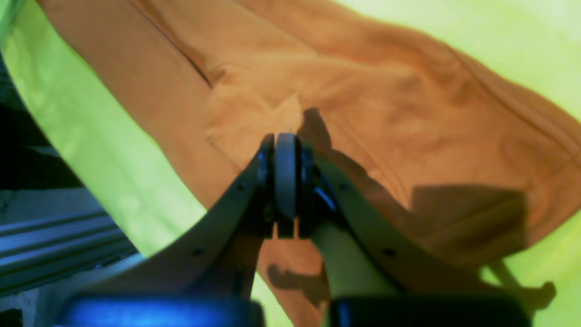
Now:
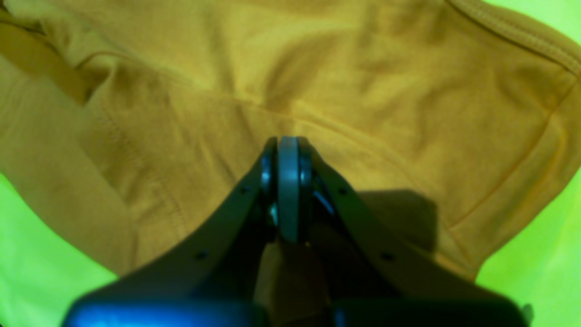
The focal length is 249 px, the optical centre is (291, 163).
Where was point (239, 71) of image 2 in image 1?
[284, 121]
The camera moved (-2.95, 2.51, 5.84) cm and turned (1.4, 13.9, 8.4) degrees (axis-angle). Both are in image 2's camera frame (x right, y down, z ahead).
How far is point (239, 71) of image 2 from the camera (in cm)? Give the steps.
In image 1: (284, 121)
Lens distortion: small
With the camera's turn undone = (284, 121) rotated by (-1.4, -13.9, -8.4) degrees = (216, 132)
Disparity in y = 132 - 71 = 61 px
Pixels from centre = 132 - 163 = -31 px
Depth = (focal length × move down - pixels from centre × move ahead) / disparity = (249 × 2.51 - (-31) × 5.84) / 61 = (624.99 - (-181.04)) / 61 = 806.03 / 61 = 13.2 cm
